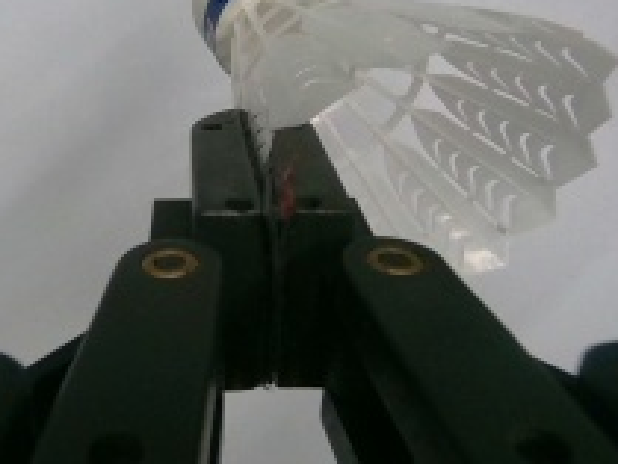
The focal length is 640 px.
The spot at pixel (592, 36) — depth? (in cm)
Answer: Approximately 24 centimetres.
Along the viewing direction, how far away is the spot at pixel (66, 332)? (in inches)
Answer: Maybe 8 inches.
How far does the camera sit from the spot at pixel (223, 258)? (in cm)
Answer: It's roughly 9 centimetres from the lens.
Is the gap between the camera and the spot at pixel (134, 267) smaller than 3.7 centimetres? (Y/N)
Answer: N
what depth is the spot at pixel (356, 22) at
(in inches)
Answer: Looks like 4 inches.
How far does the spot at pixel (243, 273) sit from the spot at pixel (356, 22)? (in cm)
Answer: Close to 5 centimetres.
